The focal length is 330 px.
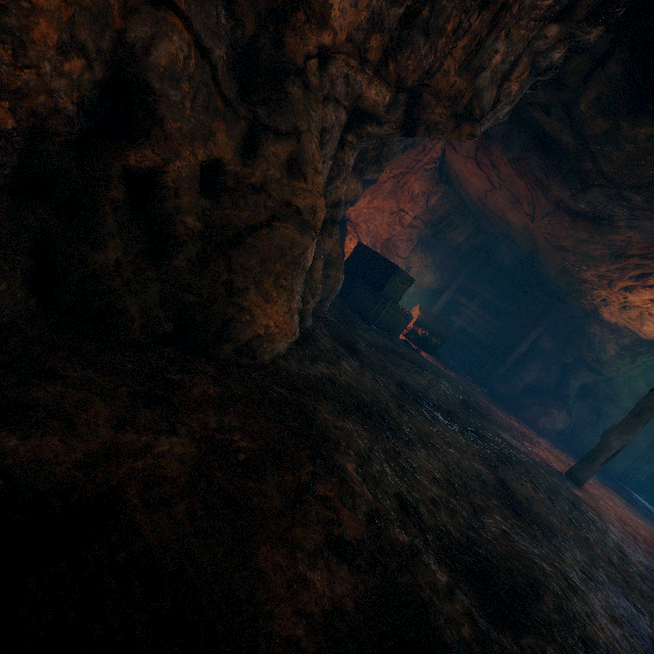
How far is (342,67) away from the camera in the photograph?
3.61 m

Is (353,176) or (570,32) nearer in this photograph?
(570,32)

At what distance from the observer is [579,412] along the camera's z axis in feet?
46.5

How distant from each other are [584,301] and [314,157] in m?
11.1

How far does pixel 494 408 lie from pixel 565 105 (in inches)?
312

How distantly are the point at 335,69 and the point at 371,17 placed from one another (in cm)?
55

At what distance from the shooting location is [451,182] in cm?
1133

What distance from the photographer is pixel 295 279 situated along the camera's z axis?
295 cm

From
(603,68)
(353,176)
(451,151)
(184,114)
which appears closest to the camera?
(184,114)

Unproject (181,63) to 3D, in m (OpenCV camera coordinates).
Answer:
(-0.92, -1.66, 2.07)

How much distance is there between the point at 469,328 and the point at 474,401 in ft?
19.2

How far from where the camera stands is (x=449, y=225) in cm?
1322

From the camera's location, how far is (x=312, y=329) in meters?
4.58

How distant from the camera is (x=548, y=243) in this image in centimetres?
866

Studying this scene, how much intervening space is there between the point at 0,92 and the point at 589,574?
561 cm

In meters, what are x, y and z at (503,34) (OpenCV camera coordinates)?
(1.87, -3.10, 3.46)

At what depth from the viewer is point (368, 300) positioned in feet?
31.5

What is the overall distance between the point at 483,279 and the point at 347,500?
1476 centimetres

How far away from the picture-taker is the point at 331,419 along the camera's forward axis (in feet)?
8.61

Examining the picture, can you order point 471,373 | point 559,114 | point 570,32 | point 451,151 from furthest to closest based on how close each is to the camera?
point 471,373 → point 451,151 → point 559,114 → point 570,32

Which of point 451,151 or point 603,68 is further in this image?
point 451,151

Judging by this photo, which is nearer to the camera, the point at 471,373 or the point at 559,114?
the point at 559,114

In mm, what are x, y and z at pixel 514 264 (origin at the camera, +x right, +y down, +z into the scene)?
(7786, -2610, 13578)
